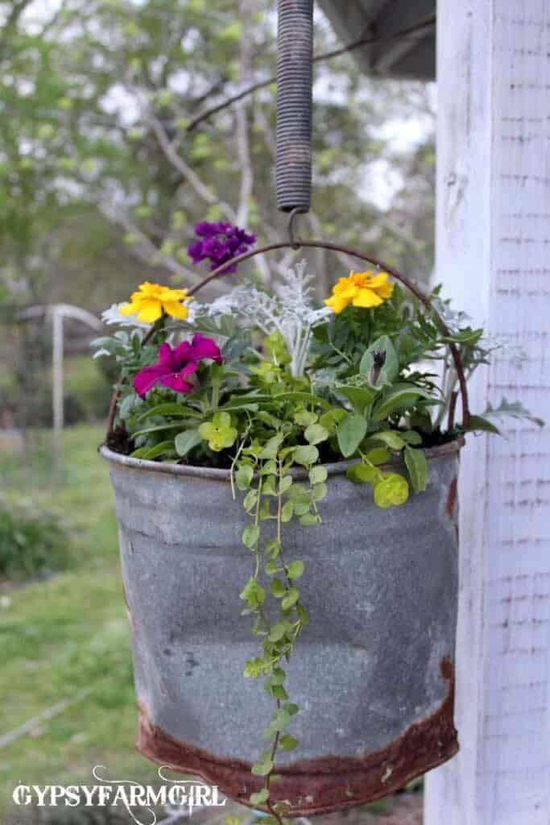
the galvanized metal bucket real width ... 296 millimeters
the galvanized metal bucket range from camera ... 962 millimeters
camera-to-rusty bucket rim distance ... 933 millimeters
object length the rusty bucket rim ... 284 millimeters
